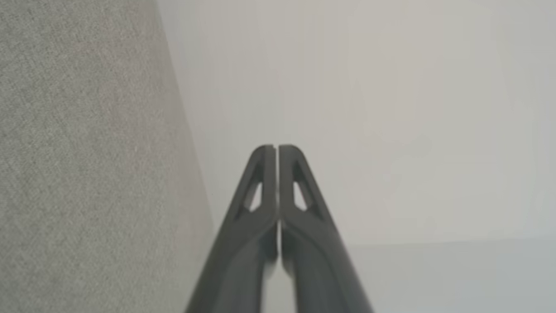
### Of point (23, 93) and point (495, 18), which is a longer way from the camera?
Point (495, 18)

### Determine the distance from point (495, 18) to point (340, 62). Round it.
19 centimetres

### Point (128, 294) vs point (374, 49), which is nearer the lens?
Point (128, 294)

### From where the camera stands, is point (63, 266) or point (340, 62) closer?
Point (63, 266)

